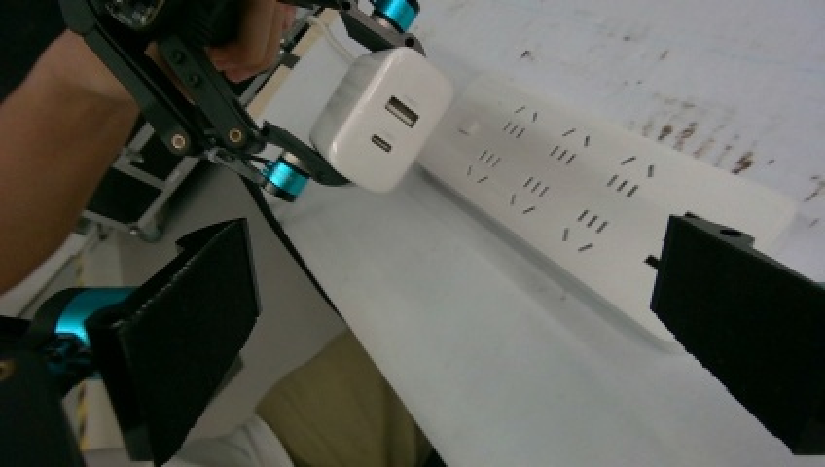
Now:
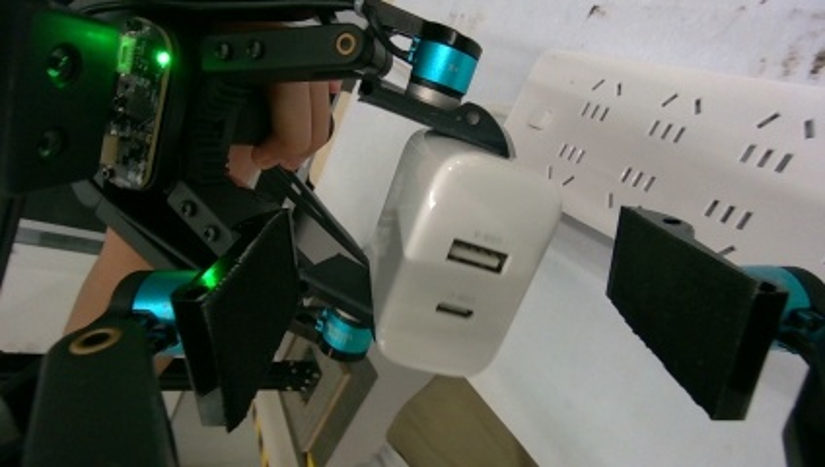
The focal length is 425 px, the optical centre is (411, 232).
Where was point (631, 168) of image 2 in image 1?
[532, 177]
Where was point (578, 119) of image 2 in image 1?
[499, 133]
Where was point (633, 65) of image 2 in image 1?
[548, 100]
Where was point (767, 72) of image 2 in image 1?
[633, 131]
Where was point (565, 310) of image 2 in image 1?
[459, 287]
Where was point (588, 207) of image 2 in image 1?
[495, 202]
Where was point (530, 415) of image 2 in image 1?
[413, 372]
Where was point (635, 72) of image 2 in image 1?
[548, 107]
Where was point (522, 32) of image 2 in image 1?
[466, 55]
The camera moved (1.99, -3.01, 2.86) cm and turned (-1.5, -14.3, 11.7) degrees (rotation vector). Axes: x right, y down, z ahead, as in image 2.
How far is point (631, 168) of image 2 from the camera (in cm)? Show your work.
Match in image 1: (532, 177)
Lens distortion: small
Without the rotation = (532, 177) rotated by (1.5, 14.3, -11.7) degrees = (641, 121)
Disparity in y = 121 - 168 = -47 px
Pixels from centre = 121 - 232 = -111 px
Depth = (focal length * move down - pixels from centre * move ahead) / disparity = (425 * (-3.01) - (-111) * 2.86) / (-47) = (-1279.25 - (-317.46)) / (-47) = -961.79 / (-47) = 20.5 cm
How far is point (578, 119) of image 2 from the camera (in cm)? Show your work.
Match in image 1: (499, 133)
Lens distortion: small
Without the rotation = (499, 133) rotated by (1.5, 14.3, -11.7) degrees = (592, 84)
Disparity in y = 84 - 119 = -35 px
Pixels from centre = 84 - 232 = -148 px
Depth = (focal length * move down - pixels from centre * move ahead) / disparity = (425 * (-3.01) - (-148) * 2.86) / (-35) = (-1279.25 - (-423.28)) / (-35) = -855.97 / (-35) = 24.5 cm
